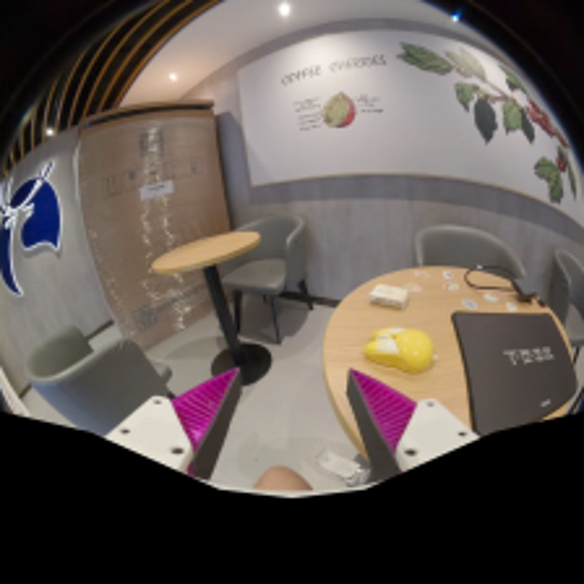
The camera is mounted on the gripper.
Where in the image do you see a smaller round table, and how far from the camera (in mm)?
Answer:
(207, 254), 890 mm
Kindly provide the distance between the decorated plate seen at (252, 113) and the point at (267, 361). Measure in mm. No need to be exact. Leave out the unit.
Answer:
no decorated plate in this image
